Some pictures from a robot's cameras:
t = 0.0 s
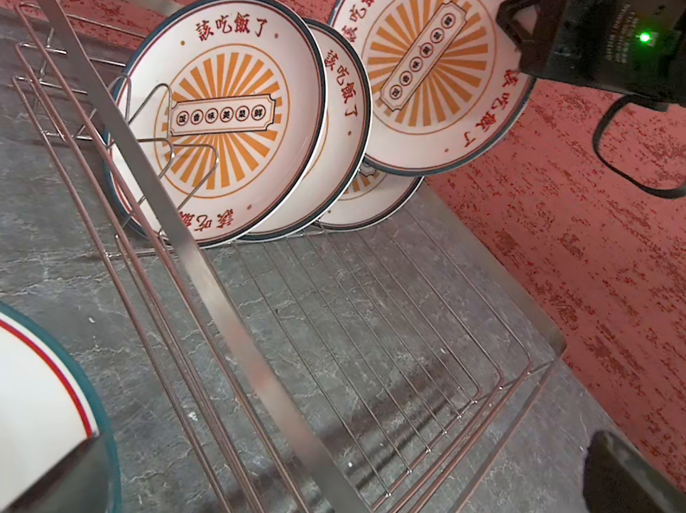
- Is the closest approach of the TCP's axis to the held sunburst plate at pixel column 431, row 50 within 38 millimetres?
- no
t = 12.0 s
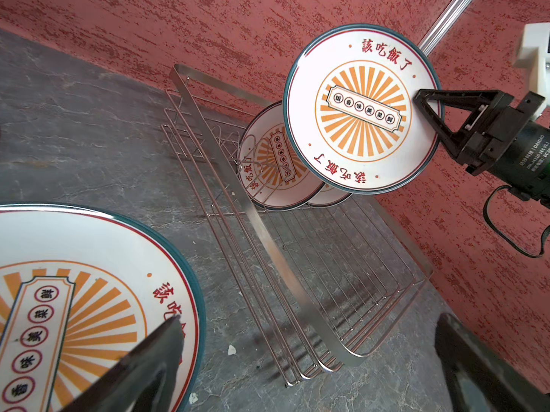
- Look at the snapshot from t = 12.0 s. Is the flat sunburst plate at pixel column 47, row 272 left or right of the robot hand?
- left
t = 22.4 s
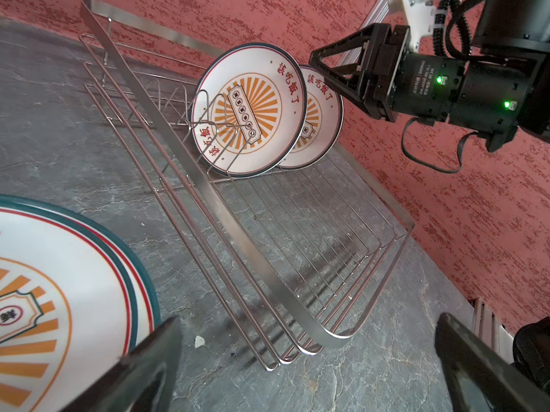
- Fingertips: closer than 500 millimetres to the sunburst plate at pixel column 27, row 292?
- yes
